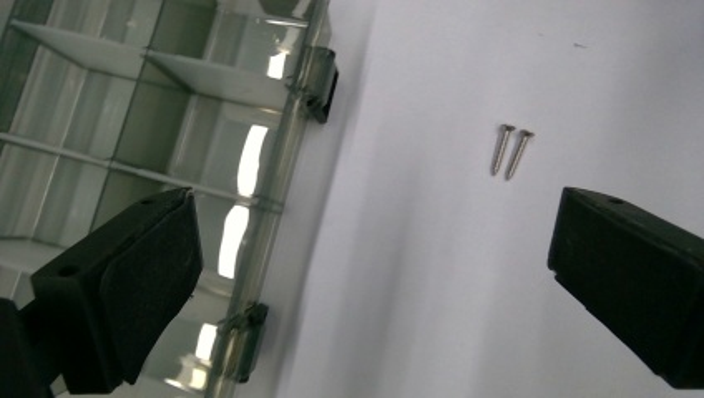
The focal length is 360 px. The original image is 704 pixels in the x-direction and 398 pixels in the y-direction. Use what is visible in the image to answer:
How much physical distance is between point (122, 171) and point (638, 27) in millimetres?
248

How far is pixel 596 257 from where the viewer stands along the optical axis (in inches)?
2.85

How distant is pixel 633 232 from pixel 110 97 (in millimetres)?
227

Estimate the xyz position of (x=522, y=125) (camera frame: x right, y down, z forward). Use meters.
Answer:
(0.083, -0.036, 0.175)

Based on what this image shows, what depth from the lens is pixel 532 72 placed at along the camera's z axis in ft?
0.58

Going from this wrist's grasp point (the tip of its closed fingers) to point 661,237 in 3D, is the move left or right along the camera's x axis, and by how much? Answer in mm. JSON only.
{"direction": "right", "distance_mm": 44}

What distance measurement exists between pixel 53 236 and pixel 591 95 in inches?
11.01

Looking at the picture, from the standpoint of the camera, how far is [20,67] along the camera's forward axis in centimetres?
16.5

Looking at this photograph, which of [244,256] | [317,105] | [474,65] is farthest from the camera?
[474,65]

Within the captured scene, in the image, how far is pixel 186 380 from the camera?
0.566 ft

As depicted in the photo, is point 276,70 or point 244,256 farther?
point 276,70

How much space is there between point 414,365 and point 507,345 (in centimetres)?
4.4

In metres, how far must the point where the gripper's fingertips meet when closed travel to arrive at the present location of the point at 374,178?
0.07

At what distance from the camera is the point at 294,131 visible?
171mm

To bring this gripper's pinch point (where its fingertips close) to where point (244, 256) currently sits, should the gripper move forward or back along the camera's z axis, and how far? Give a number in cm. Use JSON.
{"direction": "forward", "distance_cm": 2.5}

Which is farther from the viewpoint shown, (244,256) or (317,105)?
(317,105)

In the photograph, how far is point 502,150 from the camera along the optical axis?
0.565 feet

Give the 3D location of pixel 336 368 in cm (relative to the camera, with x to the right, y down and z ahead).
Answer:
(-0.7, 8.0, 16.9)

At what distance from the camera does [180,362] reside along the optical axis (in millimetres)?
174

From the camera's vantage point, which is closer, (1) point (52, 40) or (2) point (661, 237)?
(2) point (661, 237)

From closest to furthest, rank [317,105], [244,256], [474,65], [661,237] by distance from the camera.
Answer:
1. [661,237]
2. [244,256]
3. [317,105]
4. [474,65]

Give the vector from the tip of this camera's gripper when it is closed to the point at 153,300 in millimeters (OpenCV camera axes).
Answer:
(-50, 19, -39)

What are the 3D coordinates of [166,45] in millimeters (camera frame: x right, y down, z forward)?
(-82, -68, 159)

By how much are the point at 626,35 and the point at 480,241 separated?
0.12 m

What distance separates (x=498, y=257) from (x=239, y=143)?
139mm

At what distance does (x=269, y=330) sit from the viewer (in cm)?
17.3

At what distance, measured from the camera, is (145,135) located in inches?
6.26
